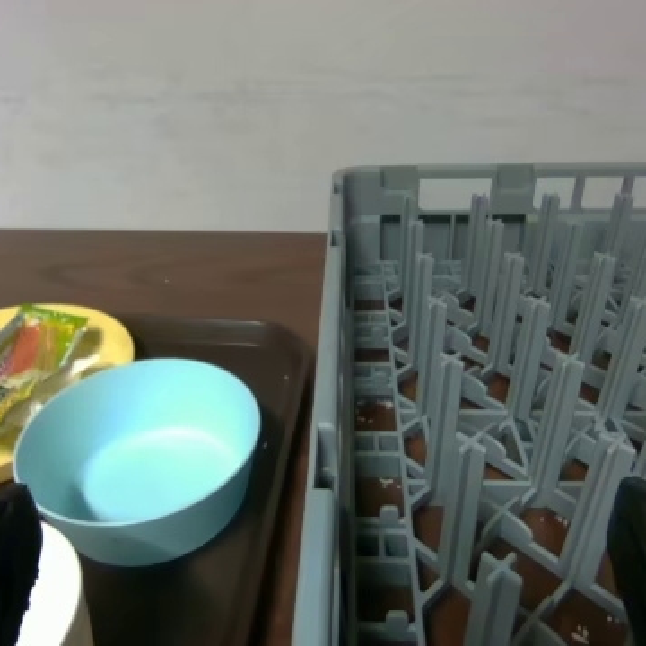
Q1. Where does the blue bowl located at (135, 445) sit laterally compared with the fingertips (mm)? Just the number. Positive means right.
A1. -102

Q2. Give me the depth of the blue bowl. Measure in mm. Just the number.
A2. 330

